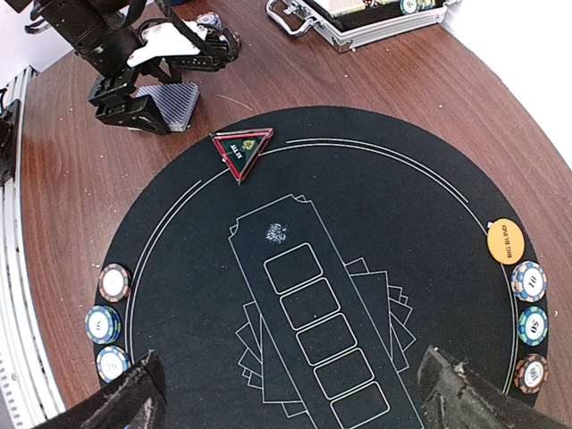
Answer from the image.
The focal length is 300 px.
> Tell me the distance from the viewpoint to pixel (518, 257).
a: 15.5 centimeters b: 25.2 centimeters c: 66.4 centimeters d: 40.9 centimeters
b: 25.2 centimeters
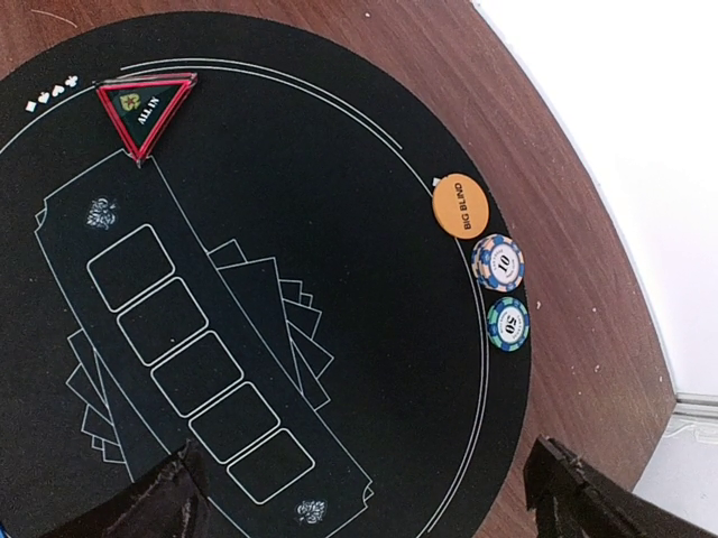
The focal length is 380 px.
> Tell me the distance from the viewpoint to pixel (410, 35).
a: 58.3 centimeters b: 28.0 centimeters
b: 28.0 centimeters
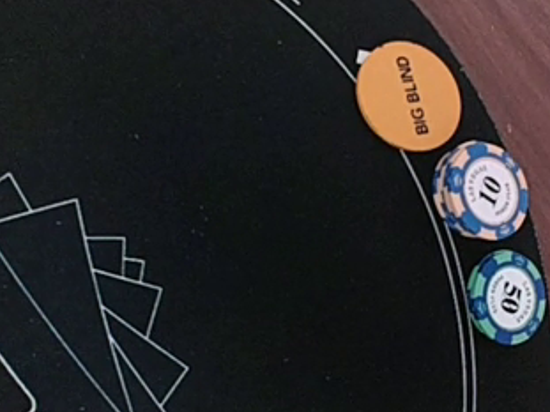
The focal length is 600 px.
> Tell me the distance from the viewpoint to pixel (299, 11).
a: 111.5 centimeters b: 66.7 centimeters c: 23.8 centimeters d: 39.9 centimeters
c: 23.8 centimeters
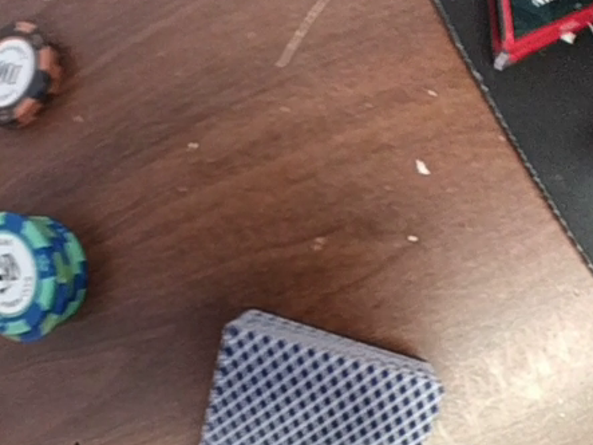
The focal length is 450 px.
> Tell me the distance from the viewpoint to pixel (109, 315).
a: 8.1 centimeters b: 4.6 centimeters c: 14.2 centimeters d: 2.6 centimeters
c: 14.2 centimeters
